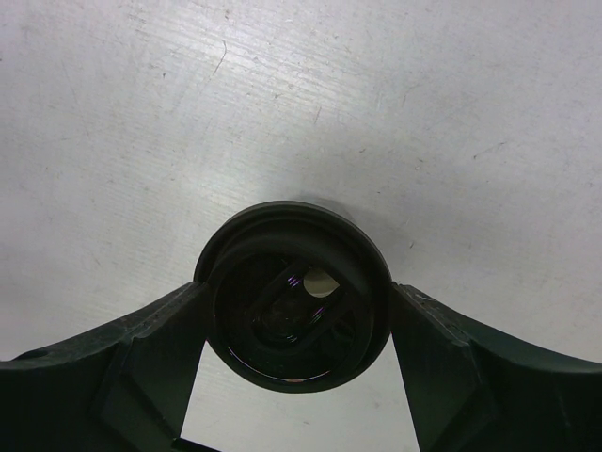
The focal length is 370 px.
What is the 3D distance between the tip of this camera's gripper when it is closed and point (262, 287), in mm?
15

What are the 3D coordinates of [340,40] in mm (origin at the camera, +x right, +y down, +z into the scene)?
(25, -110, 219)

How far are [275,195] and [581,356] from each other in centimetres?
24.8

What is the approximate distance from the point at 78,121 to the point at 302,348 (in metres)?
0.21

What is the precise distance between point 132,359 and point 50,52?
0.24 meters

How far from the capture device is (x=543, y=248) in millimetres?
245

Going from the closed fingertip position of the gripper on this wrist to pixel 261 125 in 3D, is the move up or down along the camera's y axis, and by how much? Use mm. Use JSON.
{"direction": "up", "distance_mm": 82}

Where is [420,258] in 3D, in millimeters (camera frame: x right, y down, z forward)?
(83, 23, 252)

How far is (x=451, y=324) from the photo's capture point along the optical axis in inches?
3.75

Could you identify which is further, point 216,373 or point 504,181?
point 216,373

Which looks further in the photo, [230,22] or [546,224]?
[546,224]

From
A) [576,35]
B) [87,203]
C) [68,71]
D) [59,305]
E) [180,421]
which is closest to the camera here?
[180,421]

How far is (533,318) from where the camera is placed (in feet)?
0.85

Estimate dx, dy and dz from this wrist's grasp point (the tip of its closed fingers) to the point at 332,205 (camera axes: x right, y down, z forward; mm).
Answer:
(25, -31, 96)

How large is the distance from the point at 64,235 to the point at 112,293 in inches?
2.09

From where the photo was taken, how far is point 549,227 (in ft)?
0.79

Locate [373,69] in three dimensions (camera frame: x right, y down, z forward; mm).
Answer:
(45, -94, 223)

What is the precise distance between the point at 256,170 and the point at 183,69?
7.7 cm

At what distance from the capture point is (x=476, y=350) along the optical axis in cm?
7.8

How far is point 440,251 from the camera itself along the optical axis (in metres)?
0.25

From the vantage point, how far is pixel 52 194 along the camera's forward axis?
256mm

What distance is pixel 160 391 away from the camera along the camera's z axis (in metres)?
0.10

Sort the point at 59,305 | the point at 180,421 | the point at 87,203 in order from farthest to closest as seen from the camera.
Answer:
the point at 59,305
the point at 87,203
the point at 180,421

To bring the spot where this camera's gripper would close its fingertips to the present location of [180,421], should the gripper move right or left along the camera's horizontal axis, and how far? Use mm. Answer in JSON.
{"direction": "left", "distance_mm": 35}

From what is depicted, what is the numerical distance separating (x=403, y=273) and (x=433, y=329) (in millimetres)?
162

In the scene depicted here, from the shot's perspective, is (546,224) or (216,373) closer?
(546,224)

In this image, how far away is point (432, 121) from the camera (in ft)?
0.75
